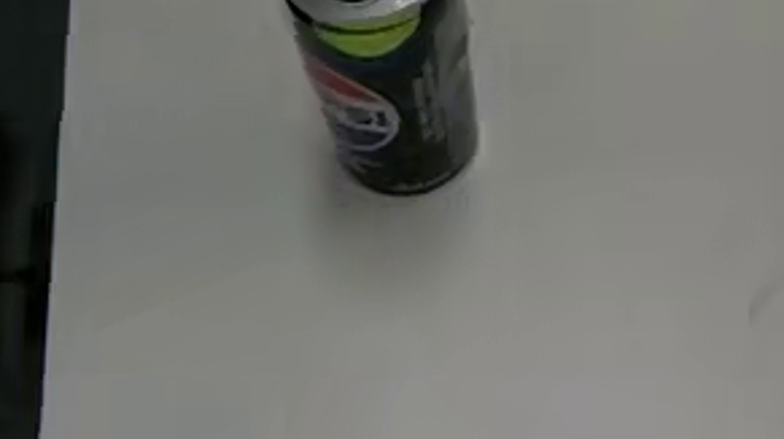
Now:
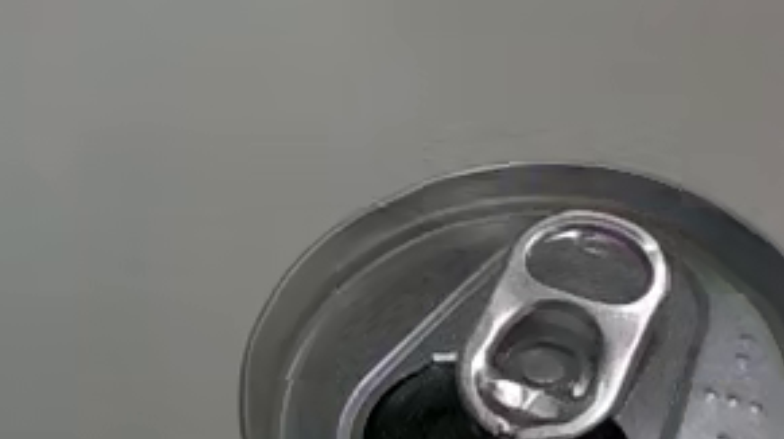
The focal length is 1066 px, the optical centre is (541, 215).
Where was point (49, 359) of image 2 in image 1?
out of view
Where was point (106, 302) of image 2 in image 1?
out of view
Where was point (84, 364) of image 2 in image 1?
out of view
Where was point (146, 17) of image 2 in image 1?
out of view
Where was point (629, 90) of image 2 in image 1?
out of view
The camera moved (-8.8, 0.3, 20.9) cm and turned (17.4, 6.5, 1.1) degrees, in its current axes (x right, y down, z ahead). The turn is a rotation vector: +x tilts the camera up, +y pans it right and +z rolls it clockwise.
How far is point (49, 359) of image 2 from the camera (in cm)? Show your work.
In image 1: out of view, so can't triangulate
Estimated depth ≈ 20.4 cm
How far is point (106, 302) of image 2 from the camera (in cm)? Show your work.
In image 1: out of view, so can't triangulate
Estimated depth ≈ 21.7 cm
